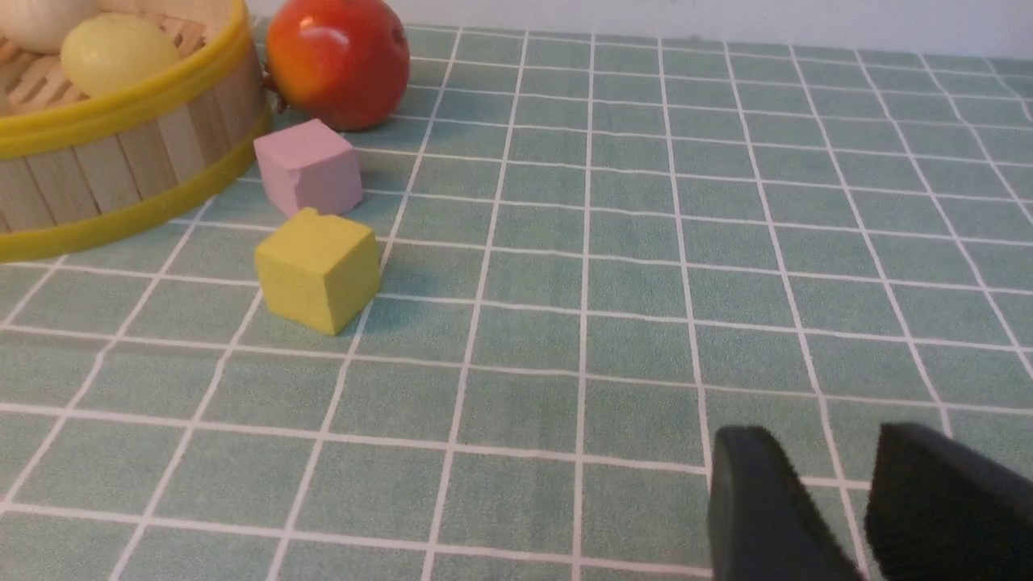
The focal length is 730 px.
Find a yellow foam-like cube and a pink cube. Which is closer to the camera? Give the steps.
Yellow foam-like cube: pixel (317, 269), depth ≈ 28.9 cm
Pink cube: pixel (307, 156), depth ≈ 34.8 cm
Comparison: 28.9 < 34.8
Closer to the camera: yellow foam-like cube
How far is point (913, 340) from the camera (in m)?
0.325
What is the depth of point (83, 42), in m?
0.374
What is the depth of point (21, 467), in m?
0.259
